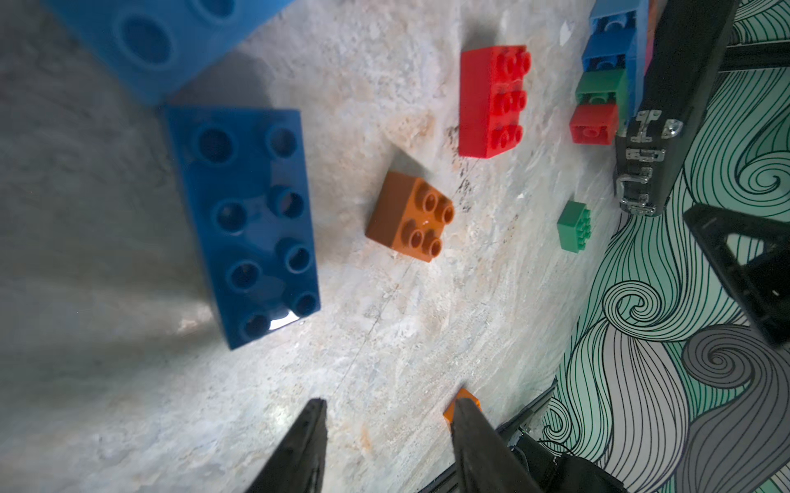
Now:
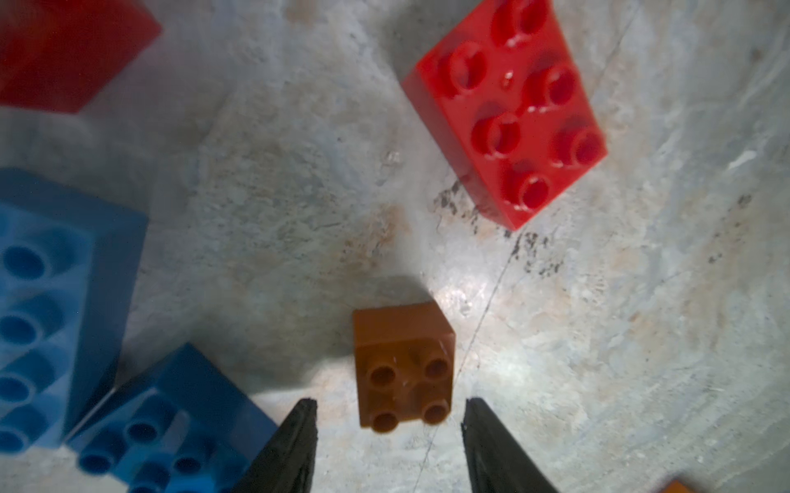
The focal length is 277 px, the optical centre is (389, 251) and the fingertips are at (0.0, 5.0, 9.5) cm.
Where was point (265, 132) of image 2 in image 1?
[405, 10]
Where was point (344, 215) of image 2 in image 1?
[413, 99]
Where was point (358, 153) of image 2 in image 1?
[433, 69]
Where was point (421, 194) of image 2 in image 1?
[444, 120]
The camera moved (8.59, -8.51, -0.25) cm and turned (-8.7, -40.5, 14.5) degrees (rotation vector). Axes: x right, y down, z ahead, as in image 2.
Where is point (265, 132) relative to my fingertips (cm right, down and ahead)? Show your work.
In image 1: (405, 10)
Lens distortion: small
Corrected for the turn = (405, 10) rotated by (8.7, 40.5, -14.5) degrees = (563, -192)
Disparity in y = -192 - 132 = -324 px
Pixels from centre = -192 - 251 = -443 px
Depth = (focal length * move down - pixels from centre * move ahead) / disparity = (277 * (-8.51) - (-443) * (-0.25)) / (-324) = (-2357.27 - 110.75) / (-324) = -2468.02 / (-324) = 7.6 cm
Right of the camera ≈ -3.4 cm
Down from the camera ≈ -3.1 cm
Offset = (right, down, depth) - fingertips = (-3.4, -3.1, 7.6) - (0.0, 5.0, 9.5) = (-3.4, -8.1, -1.9) cm
Would closing now pinch that exact spot? no
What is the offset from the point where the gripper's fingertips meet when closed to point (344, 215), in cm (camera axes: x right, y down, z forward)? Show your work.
In image 1: (413, 99)
Lens distortion: small
Corrected for the turn = (413, 99) rotated by (8.7, 40.5, -14.5) degrees = (610, -67)
Disparity in y = -67 - 215 = -282 px
Pixels from centre = -67 - 251 = -318 px
Depth = (focal length * move down - pixels from centre * move ahead) / disparity = (277 * (-8.51) - (-318) * (-0.25)) / (-282) = (-2357.27 - 79.5) / (-282) = -2436.77 / (-282) = 8.6 cm
Right of the camera = (x - centre x) * depth / focal length = (344 - 389) * 8.6 / 277 = -1.4 cm
Down from the camera = (y - centre y) * depth / focal length = (215 - 251) * 8.6 / 277 = -1.1 cm
Offset = (right, down, depth) - fingertips = (-1.4, -1.1, 8.6) - (0.0, 5.0, 9.5) = (-1.4, -6.1, -0.9) cm
Would closing now pinch that exact spot? no
